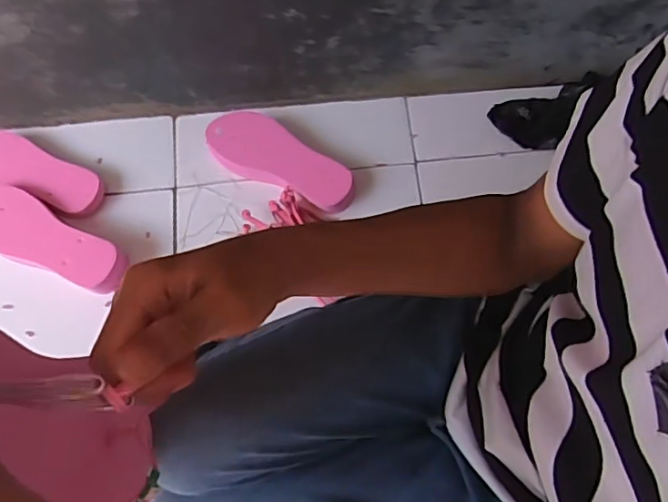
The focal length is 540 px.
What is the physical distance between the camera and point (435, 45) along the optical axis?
0.81 meters

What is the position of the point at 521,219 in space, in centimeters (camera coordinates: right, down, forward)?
(14.7, -2.5, 42.3)

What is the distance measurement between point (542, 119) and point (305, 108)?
38.5 centimetres

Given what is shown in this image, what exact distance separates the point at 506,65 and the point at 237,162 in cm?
45.3

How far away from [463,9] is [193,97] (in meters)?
0.44

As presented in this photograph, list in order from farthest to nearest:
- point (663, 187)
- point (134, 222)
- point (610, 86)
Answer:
point (134, 222) → point (610, 86) → point (663, 187)

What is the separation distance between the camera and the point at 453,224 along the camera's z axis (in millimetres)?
409

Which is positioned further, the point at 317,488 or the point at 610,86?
the point at 317,488

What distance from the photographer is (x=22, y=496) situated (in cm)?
19.8

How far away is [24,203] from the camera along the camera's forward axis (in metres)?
0.83

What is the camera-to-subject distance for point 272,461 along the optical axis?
465 mm

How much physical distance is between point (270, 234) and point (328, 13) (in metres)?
0.52

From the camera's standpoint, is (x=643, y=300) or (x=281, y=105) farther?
(x=281, y=105)

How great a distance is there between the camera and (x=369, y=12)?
751mm

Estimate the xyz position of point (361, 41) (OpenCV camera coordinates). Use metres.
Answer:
(0.041, -0.309, 0.801)

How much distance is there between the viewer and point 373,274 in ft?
1.22

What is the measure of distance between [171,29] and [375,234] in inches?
21.43

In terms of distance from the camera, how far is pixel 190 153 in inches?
35.46

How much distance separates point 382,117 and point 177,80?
0.33m

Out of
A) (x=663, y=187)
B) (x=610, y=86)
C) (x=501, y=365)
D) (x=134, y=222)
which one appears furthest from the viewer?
(x=134, y=222)

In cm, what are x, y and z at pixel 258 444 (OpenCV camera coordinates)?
(-6.2, 16.0, 45.4)

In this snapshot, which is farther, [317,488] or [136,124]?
[136,124]

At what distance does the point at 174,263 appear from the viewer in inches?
10.91
